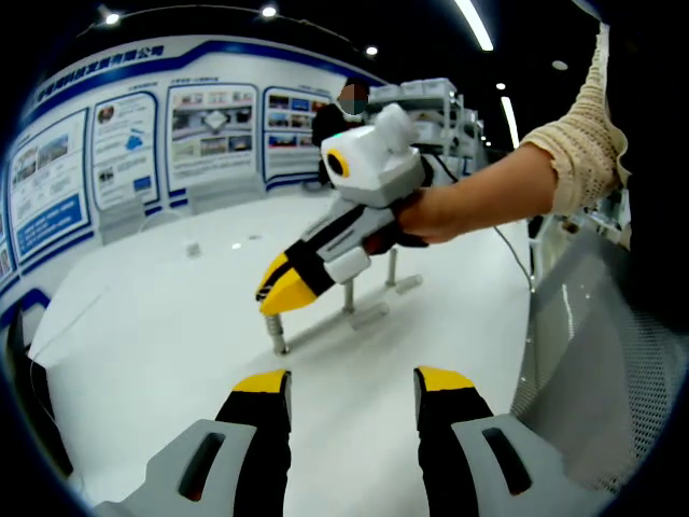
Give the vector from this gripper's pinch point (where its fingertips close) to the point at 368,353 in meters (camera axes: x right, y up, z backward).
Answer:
(0.017, -0.033, -0.106)

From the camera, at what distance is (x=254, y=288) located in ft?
1.09

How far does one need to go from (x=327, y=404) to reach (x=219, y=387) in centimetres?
10.4

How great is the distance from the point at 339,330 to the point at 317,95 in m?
2.93

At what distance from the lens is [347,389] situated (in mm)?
182

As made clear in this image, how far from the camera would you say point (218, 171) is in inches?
70.52

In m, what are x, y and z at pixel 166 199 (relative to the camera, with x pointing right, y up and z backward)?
(-1.614, 0.569, -1.493)

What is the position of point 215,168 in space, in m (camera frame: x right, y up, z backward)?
(-1.252, 0.901, -1.762)

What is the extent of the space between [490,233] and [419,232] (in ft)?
2.02

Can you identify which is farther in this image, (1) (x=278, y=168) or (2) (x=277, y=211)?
(1) (x=278, y=168)

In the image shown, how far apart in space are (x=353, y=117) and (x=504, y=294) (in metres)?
1.61

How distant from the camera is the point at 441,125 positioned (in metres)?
2.33

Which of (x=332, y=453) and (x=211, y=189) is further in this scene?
(x=211, y=189)

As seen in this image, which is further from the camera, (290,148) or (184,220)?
(290,148)

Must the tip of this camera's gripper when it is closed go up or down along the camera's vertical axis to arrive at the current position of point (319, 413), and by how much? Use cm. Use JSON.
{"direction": "down", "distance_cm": 6.4}

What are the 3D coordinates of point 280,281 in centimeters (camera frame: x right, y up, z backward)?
(-5.4, -1.4, -17.5)

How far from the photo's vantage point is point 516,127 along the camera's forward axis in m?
3.42

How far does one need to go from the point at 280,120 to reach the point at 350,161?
251.0cm

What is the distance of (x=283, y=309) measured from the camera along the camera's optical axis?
0.576 feet

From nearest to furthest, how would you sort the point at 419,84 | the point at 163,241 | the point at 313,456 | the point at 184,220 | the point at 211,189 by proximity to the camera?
the point at 313,456 < the point at 163,241 < the point at 184,220 < the point at 211,189 < the point at 419,84

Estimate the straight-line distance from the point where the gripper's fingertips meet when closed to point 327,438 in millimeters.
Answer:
79

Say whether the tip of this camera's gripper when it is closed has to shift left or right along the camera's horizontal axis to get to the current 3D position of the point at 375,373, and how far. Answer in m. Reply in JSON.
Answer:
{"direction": "right", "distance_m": 0.022}

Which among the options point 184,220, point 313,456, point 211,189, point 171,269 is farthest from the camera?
point 211,189

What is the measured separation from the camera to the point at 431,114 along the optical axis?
10.651 ft

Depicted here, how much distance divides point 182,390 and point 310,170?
9.079 feet

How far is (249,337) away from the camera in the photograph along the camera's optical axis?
235mm

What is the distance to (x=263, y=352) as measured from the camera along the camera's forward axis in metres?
0.22
